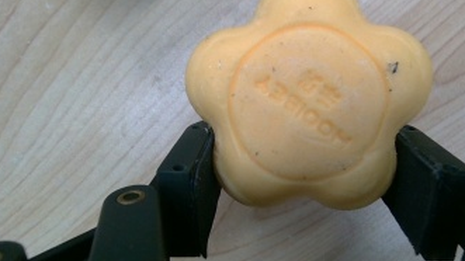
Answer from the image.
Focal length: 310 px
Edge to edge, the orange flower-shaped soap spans 0.06m.
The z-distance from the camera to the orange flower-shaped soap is 0.07m.
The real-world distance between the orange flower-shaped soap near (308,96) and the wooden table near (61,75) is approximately 0.12m.
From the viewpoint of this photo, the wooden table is 0.13m away.
